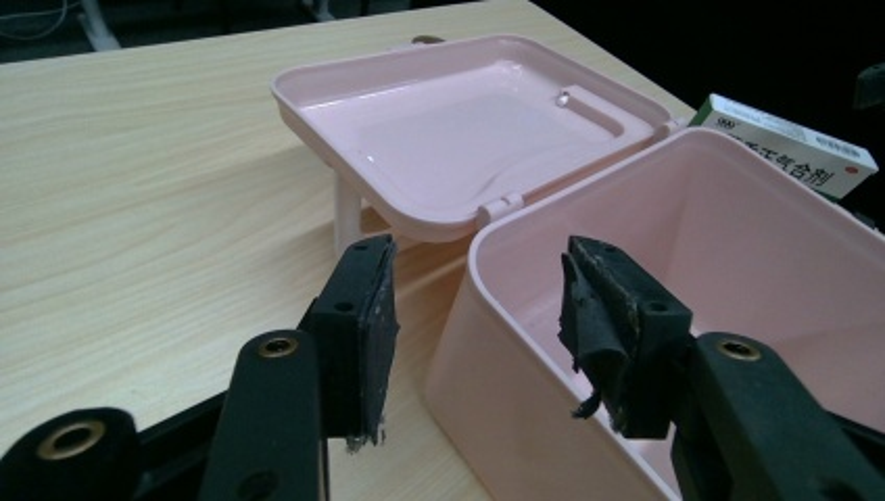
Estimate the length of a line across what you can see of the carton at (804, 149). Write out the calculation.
Real size ~ 14.2 cm
Endpoints: (709, 98), (861, 181)
Apparent size = sqrt((861 - 709)**2 + (181 - 98)**2) = 173 px
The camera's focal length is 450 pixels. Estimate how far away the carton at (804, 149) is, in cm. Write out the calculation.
Distance = focal length * real size / apparent size = 450 * 14.2 / 173 = 36.9 cm
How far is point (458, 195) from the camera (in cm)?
23.5
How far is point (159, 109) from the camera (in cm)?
37.0
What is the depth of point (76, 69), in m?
0.379
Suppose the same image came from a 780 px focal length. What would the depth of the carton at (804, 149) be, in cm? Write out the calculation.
Distance = focal length * real size / apparent size = 780 * 14.2 / 173 = 64.0 cm
